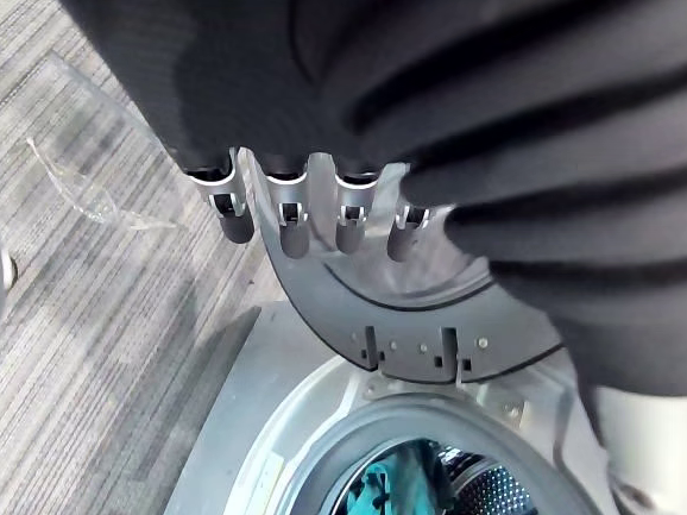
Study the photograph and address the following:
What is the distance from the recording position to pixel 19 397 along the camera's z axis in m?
0.472

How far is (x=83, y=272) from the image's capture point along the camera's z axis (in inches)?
20.25

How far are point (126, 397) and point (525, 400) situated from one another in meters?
0.544

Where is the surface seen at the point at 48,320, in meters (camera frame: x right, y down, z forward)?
(-0.392, 0.085, 0.492)

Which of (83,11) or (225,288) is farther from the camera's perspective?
(225,288)

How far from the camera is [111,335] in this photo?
1.741 feet

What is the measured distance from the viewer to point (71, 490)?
49.7 cm

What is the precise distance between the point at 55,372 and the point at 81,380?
1.25 inches

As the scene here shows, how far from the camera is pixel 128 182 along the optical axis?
1.804 feet

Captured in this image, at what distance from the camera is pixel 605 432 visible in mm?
110

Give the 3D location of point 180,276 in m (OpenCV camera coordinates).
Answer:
(-0.261, 0.032, 0.588)

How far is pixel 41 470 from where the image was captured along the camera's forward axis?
1.573 ft

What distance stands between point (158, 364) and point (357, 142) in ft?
1.939

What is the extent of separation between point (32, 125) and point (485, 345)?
1.979ft

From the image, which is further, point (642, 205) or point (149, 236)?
point (149, 236)

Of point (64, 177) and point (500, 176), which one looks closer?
point (500, 176)

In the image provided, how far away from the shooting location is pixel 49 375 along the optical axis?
0.490 metres
